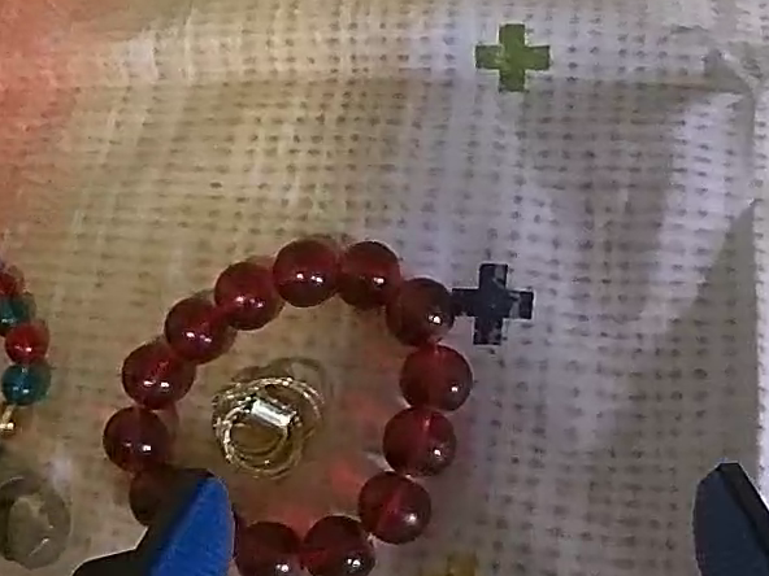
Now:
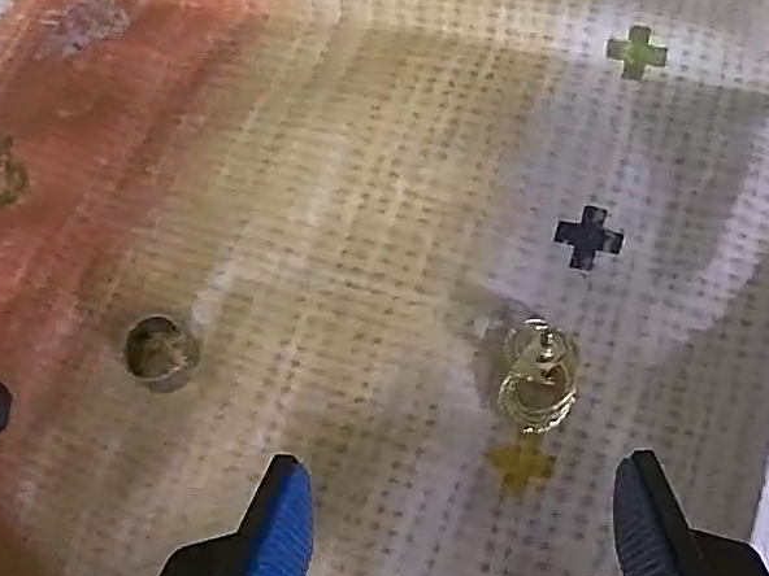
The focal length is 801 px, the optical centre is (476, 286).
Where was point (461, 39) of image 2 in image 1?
[300, 77]
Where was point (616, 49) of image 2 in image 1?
[487, 58]
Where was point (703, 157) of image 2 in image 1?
[613, 176]
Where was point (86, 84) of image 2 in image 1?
out of view
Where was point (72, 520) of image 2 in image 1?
out of view
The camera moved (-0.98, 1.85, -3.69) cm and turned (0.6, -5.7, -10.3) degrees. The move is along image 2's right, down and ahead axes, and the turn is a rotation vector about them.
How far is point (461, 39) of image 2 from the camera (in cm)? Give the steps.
Same point in image 1: (300, 77)
Lens distortion: too large to triangulate
Estimated depth ≈ 22.1 cm
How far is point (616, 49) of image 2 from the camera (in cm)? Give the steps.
Same point in image 1: (487, 58)
Lens distortion: too large to triangulate
Estimated depth ≈ 21.4 cm
